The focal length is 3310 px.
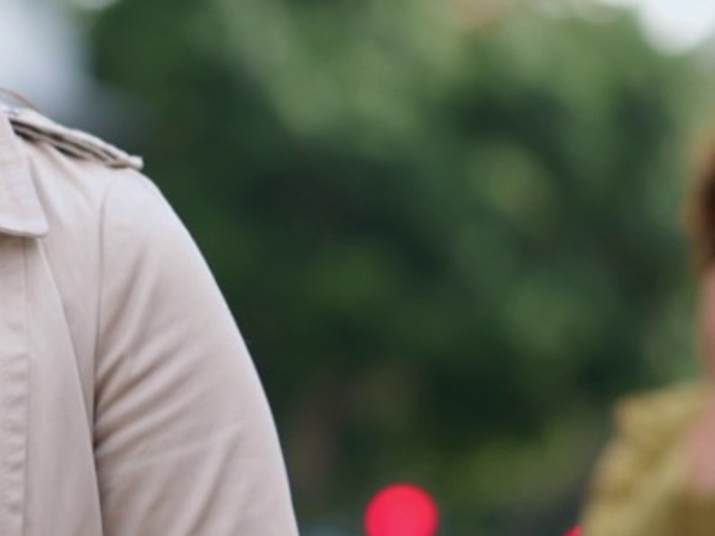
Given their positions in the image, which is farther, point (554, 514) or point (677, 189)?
point (554, 514)

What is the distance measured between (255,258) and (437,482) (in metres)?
6.65

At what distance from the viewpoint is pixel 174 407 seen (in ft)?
8.37

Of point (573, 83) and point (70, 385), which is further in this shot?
point (573, 83)

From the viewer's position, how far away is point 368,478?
43.7 m

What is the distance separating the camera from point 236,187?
40.2m

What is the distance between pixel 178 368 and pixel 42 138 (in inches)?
10.5

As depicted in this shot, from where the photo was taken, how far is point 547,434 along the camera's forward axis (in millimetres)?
42939

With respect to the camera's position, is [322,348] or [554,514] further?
[554,514]

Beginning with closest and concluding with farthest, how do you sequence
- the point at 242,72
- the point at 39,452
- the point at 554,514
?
1. the point at 39,452
2. the point at 242,72
3. the point at 554,514

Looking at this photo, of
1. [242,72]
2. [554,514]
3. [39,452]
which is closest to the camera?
[39,452]

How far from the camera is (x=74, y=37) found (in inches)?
1697

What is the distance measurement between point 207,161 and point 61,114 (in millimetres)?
4875

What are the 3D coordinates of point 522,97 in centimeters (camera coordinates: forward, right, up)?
(4229, 209, 217)

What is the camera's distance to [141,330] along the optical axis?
8.44 ft

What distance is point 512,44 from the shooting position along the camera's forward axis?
42.3 m

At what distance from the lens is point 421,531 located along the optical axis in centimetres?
4629

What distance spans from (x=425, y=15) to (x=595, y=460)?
15.2 metres

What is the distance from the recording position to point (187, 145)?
1606 inches

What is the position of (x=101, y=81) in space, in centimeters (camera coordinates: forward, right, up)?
(4201, -326, 238)

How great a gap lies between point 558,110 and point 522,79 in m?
0.70

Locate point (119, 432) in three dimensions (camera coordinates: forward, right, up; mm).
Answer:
(2543, -183, -127)

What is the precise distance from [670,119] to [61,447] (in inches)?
1620
